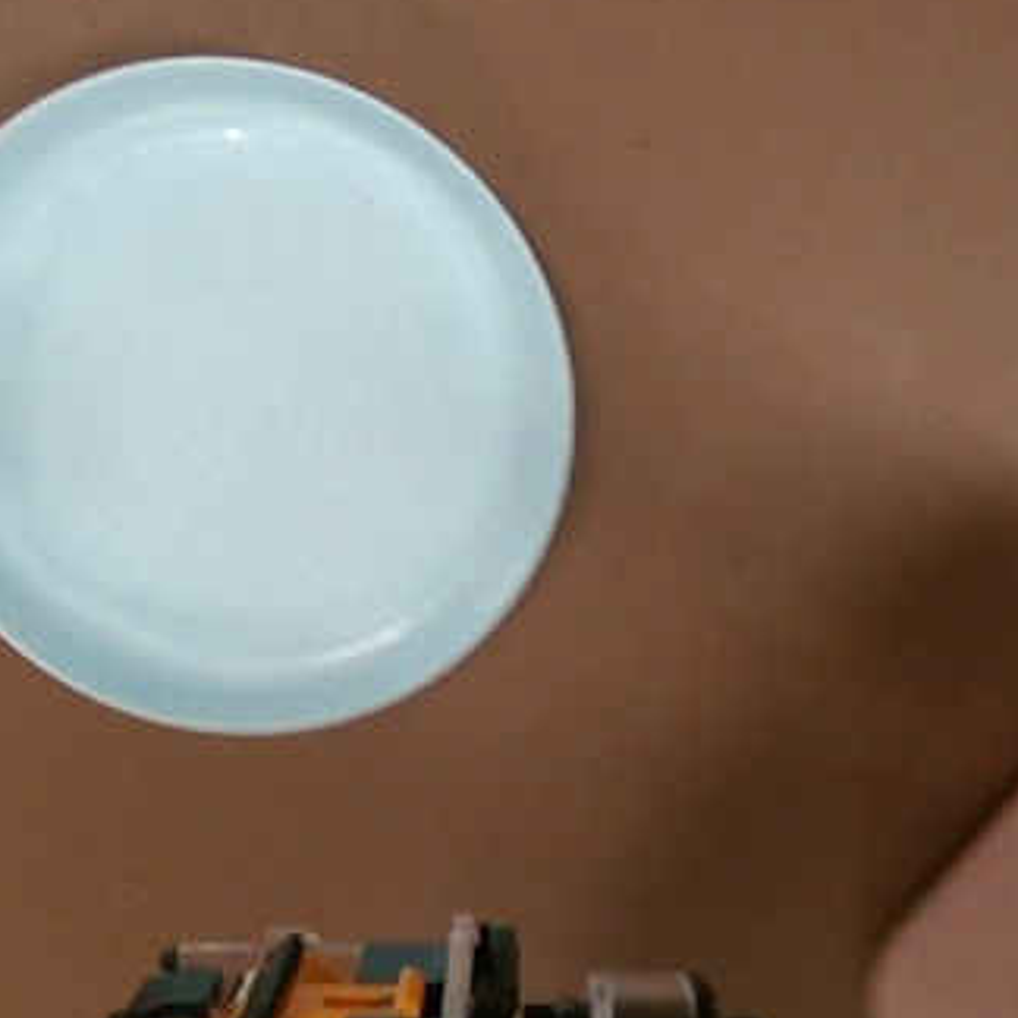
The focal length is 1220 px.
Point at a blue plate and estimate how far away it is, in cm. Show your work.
Position in the image: (230, 410)
Edges: (229, 61), (229, 730)
Size in pixels = 730 - 61 = 669 px
Physical size ≈ 18.5 cm
Depth = focal length × physical size / size in pixels = 1220 × 18.5 / 669 = 33.7 cm
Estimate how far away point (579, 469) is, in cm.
36.5
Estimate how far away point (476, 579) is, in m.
0.363
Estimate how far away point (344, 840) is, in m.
0.405
